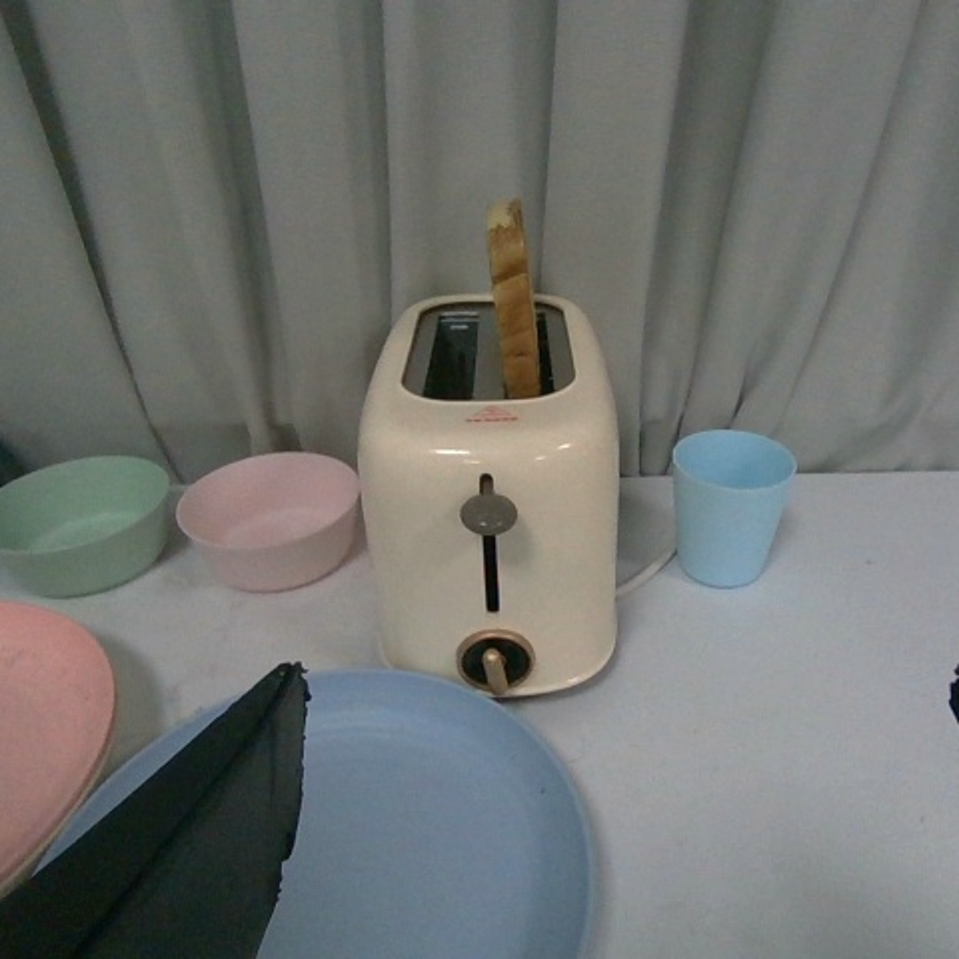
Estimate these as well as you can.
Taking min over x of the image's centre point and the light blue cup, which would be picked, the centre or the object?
The centre
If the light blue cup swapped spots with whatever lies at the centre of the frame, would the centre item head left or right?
Right
